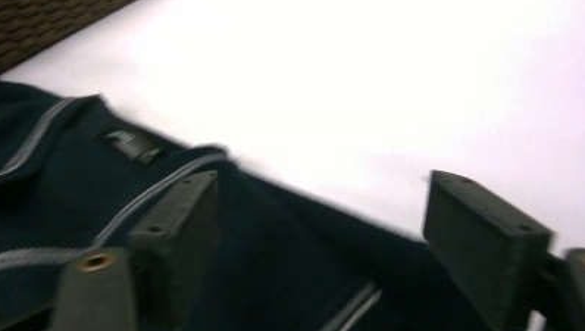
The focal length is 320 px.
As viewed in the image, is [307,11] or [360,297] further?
[307,11]

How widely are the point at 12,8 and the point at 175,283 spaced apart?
46.4cm

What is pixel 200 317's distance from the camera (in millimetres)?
119

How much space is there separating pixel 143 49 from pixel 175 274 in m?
0.36

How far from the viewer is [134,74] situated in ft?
1.08

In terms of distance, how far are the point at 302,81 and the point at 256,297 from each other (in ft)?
0.65

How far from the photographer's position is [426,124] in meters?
0.22

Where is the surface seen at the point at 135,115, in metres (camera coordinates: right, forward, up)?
(-0.137, 0.278, 0.044)

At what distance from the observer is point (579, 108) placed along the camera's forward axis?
0.680 feet

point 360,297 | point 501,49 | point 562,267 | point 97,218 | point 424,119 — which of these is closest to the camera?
point 562,267

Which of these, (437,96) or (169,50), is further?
(169,50)

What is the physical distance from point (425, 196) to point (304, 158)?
79 millimetres

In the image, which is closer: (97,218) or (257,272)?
(257,272)

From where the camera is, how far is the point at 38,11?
384 millimetres

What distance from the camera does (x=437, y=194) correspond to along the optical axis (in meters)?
0.09

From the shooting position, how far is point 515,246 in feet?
0.21

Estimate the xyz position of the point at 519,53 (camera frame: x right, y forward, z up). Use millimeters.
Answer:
(182, 254, 89)

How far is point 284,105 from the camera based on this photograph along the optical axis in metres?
0.26

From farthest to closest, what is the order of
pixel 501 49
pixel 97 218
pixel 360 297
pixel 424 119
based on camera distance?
pixel 501 49
pixel 424 119
pixel 97 218
pixel 360 297

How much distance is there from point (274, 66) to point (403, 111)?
129mm

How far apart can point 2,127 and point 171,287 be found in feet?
0.94

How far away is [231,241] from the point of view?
141 millimetres

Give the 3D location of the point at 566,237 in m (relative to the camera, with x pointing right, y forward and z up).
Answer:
(0.133, 0.153, -0.035)
